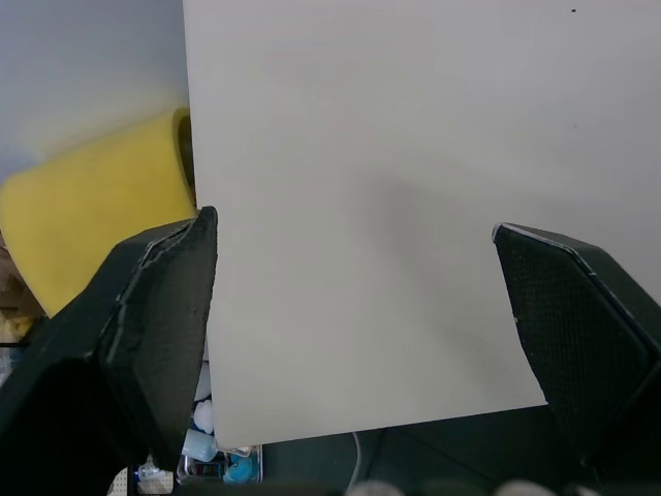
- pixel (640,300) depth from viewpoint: 6.2 cm.
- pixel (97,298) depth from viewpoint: 5.9 cm.
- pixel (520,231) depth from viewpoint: 8.7 cm.
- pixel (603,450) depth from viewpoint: 6.4 cm.
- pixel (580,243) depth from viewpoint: 7.4 cm.
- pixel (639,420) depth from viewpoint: 5.8 cm.
